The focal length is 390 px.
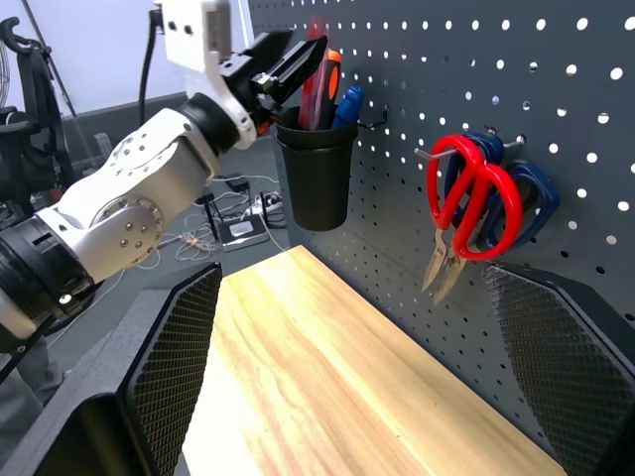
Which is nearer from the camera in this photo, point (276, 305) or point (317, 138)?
point (317, 138)

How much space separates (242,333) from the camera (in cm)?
53.9

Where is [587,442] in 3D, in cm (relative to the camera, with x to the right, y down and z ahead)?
(4.8, 3.6, 6.8)

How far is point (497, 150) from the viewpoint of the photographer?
0.837ft

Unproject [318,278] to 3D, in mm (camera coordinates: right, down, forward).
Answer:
(9, 65, 620)

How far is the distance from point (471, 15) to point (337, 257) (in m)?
0.402

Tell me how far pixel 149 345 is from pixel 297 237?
65.8 cm

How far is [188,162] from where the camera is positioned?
0.278 m

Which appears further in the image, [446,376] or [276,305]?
[276,305]

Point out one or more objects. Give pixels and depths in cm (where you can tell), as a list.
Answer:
- cup (318, 168)
- red-handled screwdriver (317, 73): 36.0 cm

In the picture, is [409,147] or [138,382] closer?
[138,382]

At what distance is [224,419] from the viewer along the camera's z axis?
42.9 cm

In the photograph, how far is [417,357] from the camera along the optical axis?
463 millimetres

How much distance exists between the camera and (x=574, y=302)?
0.074 metres

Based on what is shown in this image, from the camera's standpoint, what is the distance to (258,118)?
0.326m

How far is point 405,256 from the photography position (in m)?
0.440

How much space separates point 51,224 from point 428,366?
0.394m

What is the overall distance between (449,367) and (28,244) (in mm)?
423
